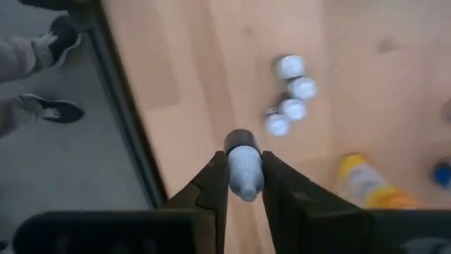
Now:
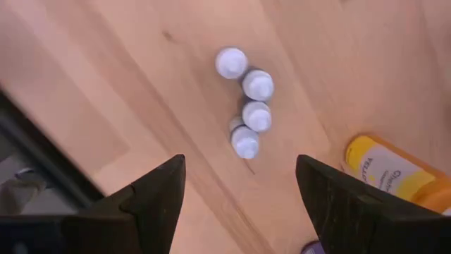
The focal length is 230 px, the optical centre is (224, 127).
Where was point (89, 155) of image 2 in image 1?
[150, 95]
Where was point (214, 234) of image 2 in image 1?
hidden
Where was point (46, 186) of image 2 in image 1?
[109, 107]
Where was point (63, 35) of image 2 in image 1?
[174, 0]
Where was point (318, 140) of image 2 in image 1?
[322, 146]
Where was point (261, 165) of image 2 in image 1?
[274, 150]
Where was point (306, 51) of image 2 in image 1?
[340, 78]
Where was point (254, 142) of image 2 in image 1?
[286, 127]
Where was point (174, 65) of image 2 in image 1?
[244, 52]
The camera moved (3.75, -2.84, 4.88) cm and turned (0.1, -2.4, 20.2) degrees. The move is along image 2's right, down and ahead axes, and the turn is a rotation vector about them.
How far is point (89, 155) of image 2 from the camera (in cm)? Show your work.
Match in image 1: (150, 95)
Lens distortion: small
Without the rotation = (150, 95) rotated by (-0.1, 2.4, -20.2) degrees = (154, 121)
Parallax in x = 154 - 89 = 65 px
Pixels from centre = 154 - 224 = -70 px
Depth = (focal length × move right - pixels from centre × move ahead) / parallax = (230 × 3.75 - (-70) × 4.88) / 65 = (862.5 - (-341.6)) / 65 = 1204.1 / 65 = 18.5 cm
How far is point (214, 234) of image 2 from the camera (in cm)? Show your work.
Match in image 1: hidden, so can't triangulate
Estimated depth ≈ 21.4 cm
